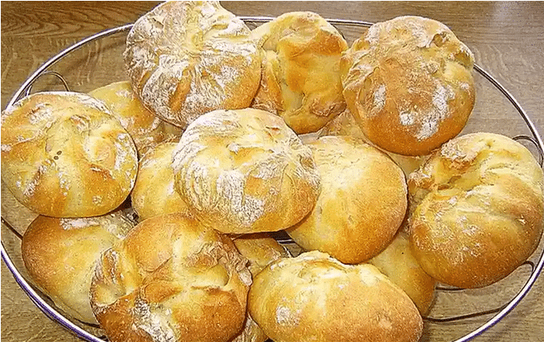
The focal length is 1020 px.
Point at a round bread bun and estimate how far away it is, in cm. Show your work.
Location: (245, 171)
Opposite edges: (176, 148), (315, 197)
Apparent size = √((315 - 176)² + (197 - 148)²) = 147 px
Real size ≈ 9.2 cm
Distance from the camera = focal length · real size / apparent size = 1020 · 9.2 / 147 = 63.8 cm
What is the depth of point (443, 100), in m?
0.677
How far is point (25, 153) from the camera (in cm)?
65.7
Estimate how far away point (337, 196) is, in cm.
65.8
